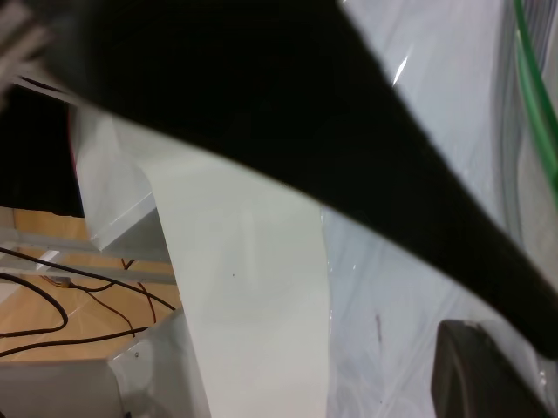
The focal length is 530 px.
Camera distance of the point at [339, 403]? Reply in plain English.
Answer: Relative to the camera, the point at [339, 403] sits at a depth of 0.302 meters.
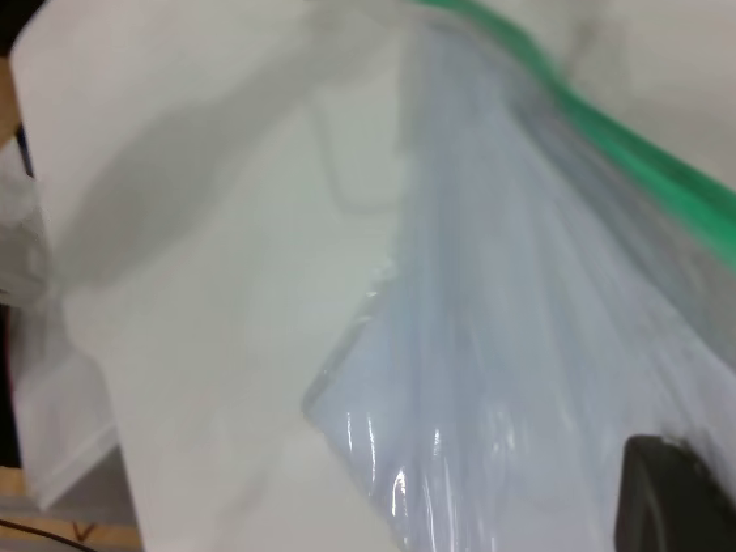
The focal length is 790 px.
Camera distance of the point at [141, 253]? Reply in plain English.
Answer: Relative to the camera, the point at [141, 253] sits at a depth of 0.553 meters.
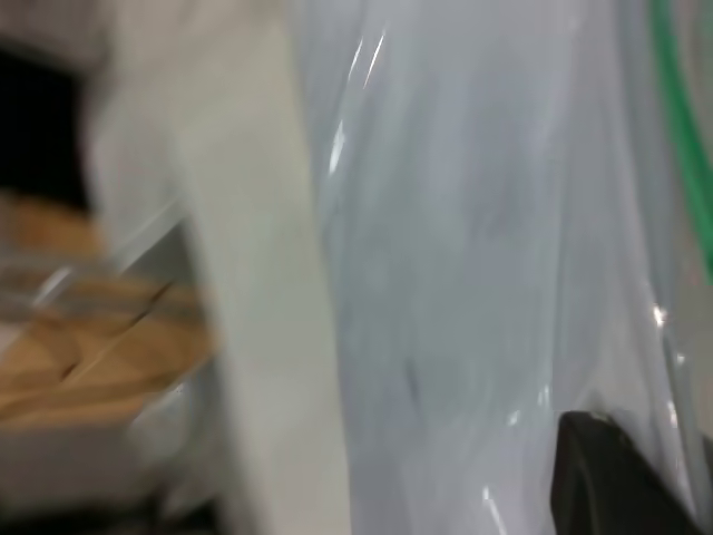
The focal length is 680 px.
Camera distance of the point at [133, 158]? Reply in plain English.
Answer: Relative to the camera, the point at [133, 158] sits at a depth of 0.898 meters.
